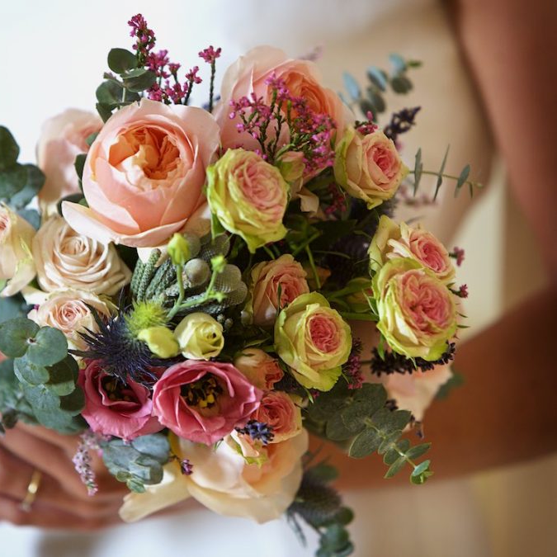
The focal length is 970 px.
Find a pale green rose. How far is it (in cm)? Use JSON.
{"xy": [248, 197], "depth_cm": 42.3}
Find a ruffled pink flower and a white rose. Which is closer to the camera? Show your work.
Ruffled pink flower: pixel (204, 399), depth: about 46.1 cm
White rose: pixel (226, 481), depth: about 52.7 cm
Comparison: 46.1 < 52.7
Answer: ruffled pink flower
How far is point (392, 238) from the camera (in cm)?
46.1
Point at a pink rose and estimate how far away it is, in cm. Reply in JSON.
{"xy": [146, 175], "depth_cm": 45.1}
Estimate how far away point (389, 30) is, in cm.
75.2
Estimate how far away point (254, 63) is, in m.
0.477
